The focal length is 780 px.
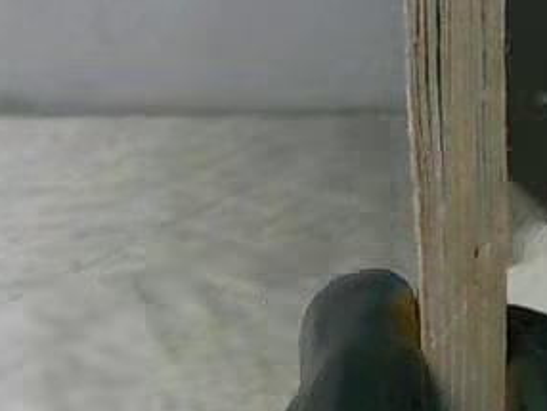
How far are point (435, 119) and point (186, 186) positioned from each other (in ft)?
3.353

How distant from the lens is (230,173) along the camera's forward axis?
1.144 meters

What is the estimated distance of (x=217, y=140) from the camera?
126.7 centimetres

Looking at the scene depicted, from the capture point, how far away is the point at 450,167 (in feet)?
0.255

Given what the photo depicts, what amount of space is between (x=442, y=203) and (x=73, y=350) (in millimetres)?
705

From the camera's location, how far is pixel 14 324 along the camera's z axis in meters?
0.779

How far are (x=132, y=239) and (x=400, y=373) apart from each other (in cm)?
89.1

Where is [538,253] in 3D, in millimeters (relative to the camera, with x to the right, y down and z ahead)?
(236, 42, 668)

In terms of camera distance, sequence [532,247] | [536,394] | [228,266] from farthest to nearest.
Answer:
1. [228,266]
2. [532,247]
3. [536,394]

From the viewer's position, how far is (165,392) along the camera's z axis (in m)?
0.685

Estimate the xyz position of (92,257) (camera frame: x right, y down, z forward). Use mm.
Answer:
(-198, 60, 904)

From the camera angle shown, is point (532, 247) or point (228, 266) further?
point (228, 266)

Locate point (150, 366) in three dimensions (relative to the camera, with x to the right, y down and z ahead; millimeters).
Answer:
(-110, 147, 720)

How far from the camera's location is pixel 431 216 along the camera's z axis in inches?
3.08

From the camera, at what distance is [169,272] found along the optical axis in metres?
0.876

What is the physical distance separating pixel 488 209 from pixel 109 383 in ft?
2.161

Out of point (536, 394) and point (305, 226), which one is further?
point (305, 226)

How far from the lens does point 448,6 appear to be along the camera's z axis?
8.1 centimetres

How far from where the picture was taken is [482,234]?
0.076 metres

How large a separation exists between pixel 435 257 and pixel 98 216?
0.951 metres

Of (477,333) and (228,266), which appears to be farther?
(228,266)

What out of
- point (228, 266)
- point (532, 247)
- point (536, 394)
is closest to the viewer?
point (536, 394)

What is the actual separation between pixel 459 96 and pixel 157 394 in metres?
0.639
